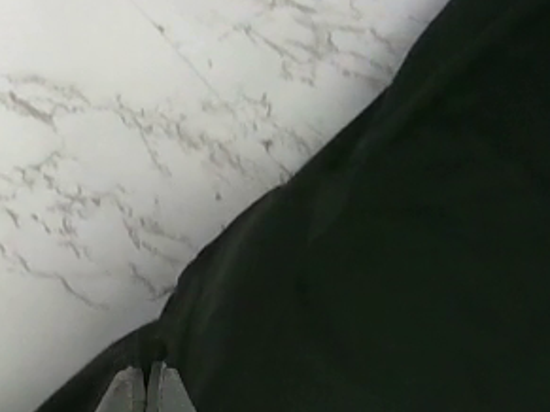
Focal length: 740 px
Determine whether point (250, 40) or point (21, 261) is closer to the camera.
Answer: Point (21, 261)
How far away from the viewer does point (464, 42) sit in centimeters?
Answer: 40.5cm
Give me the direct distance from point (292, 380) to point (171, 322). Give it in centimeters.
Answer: 6.0cm
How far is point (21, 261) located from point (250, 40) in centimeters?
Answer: 16.3cm
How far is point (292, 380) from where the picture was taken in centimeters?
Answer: 32.7cm
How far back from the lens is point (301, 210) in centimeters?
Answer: 35.6cm
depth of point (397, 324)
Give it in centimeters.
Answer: 34.7cm
